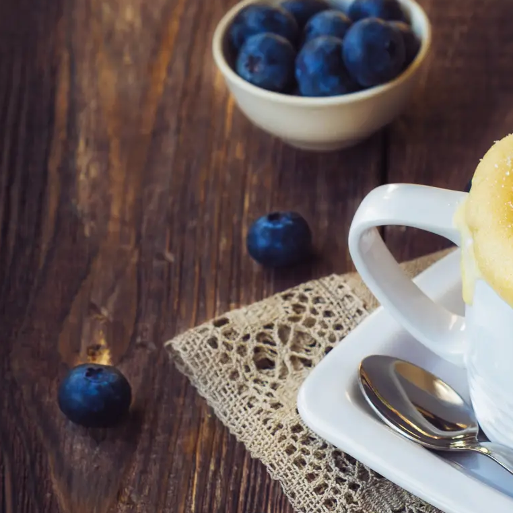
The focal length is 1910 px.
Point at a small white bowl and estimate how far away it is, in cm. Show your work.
Pixel: (336, 109)
Edge pixels: (236, 99), (430, 42)
Size in the image = √((430 - 236)² + (99 - 42)²) = 202 px
Actual size ≈ 7.4 cm
Depth = focal length × actual size / size in the image = 1910 × 7.4 / 202 = 70.0 cm
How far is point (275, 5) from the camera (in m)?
0.728
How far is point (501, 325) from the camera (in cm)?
53.2
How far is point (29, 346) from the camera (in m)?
0.639
